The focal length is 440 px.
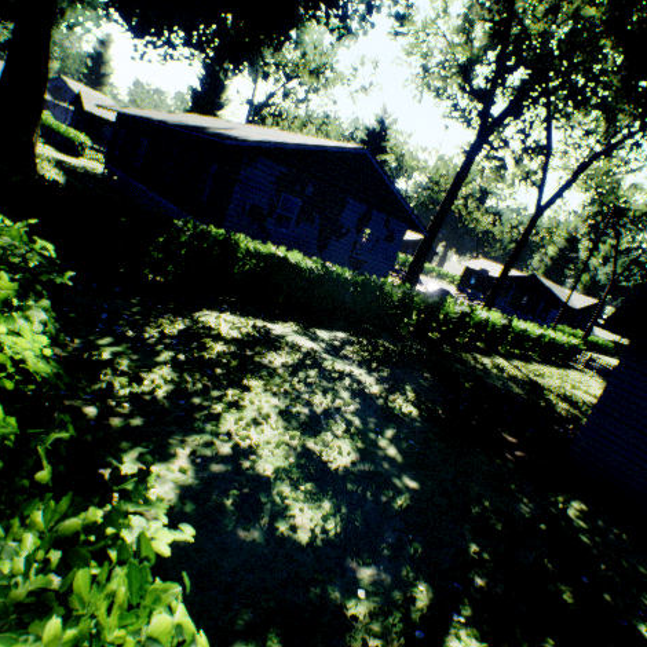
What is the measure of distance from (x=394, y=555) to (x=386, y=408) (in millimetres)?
4569

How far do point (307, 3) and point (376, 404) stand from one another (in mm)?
16776

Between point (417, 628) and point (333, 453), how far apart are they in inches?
114

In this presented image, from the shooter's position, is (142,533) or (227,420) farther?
(227,420)

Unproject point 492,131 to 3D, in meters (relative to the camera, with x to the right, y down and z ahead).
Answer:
(9.32, -10.54, 23.82)

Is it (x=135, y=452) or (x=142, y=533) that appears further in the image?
(x=135, y=452)

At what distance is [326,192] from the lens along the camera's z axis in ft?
65.6

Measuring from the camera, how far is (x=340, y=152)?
1957 cm

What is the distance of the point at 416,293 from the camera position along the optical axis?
1789 cm

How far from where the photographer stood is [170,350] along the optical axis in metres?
8.26

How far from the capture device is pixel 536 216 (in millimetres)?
24987

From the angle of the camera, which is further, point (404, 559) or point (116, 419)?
point (116, 419)

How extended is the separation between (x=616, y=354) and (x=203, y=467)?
236 ft

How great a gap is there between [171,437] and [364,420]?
12.5 ft

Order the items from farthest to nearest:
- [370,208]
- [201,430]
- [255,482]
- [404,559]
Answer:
1. [370,208]
2. [201,430]
3. [255,482]
4. [404,559]

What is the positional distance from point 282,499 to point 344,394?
166 inches

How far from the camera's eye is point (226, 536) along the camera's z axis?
4.47 m

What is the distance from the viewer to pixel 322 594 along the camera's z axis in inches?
165

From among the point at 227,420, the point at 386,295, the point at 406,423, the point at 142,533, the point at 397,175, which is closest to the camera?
the point at 142,533

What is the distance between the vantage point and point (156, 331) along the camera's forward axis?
29.0 feet

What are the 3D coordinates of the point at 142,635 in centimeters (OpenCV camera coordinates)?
(-46, 79, 114)

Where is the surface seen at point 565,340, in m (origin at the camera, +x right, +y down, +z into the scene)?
(16.19, 1.17, 28.48)

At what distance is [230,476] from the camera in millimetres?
5388
